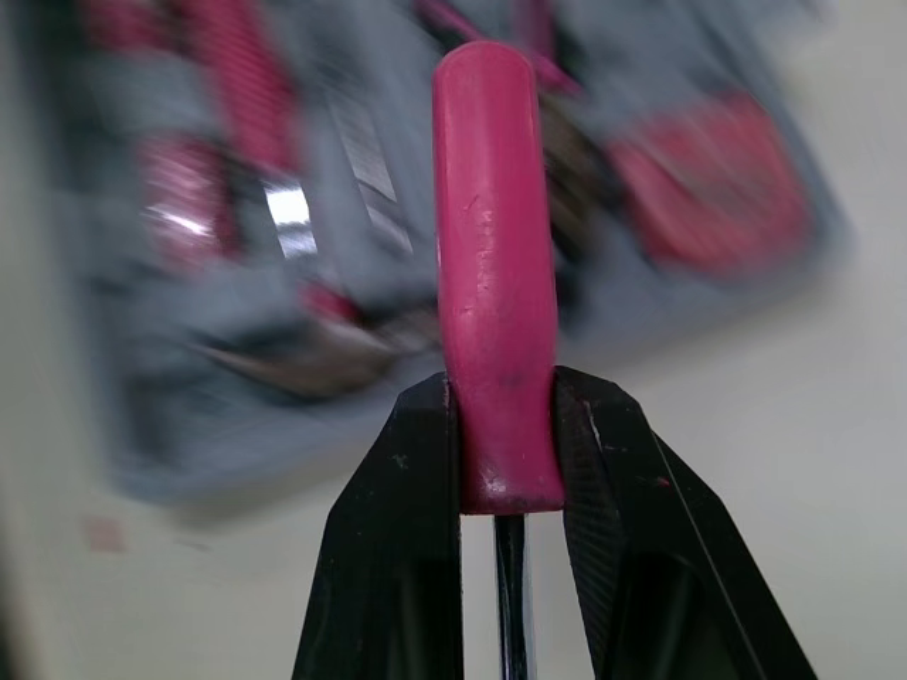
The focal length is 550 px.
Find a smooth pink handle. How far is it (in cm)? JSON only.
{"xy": [499, 308], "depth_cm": 9.0}
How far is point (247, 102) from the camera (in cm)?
18.1
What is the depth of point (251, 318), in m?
0.17
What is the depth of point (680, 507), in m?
0.06
